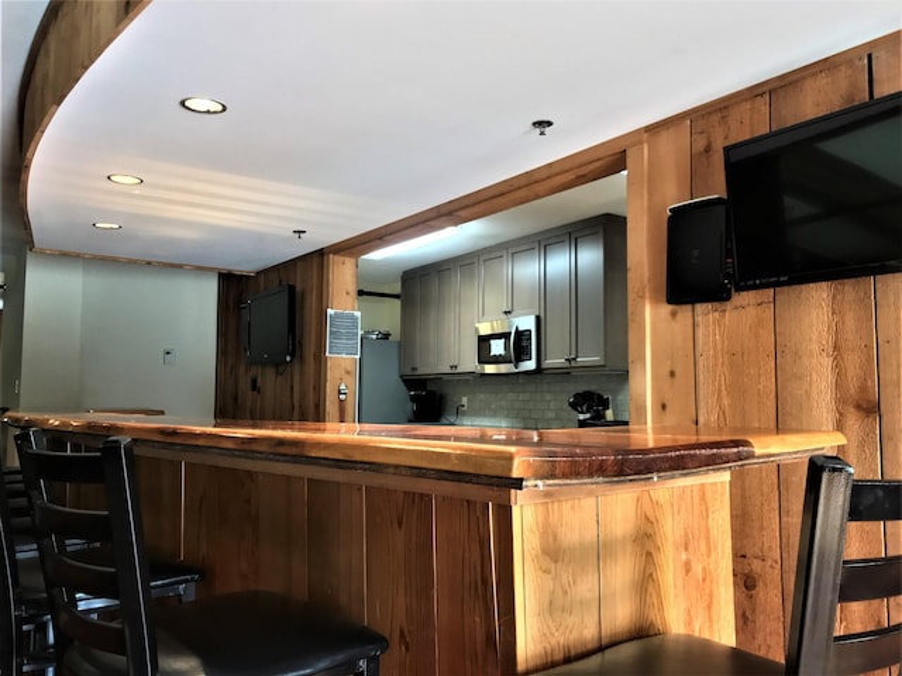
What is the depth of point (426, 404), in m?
6.367
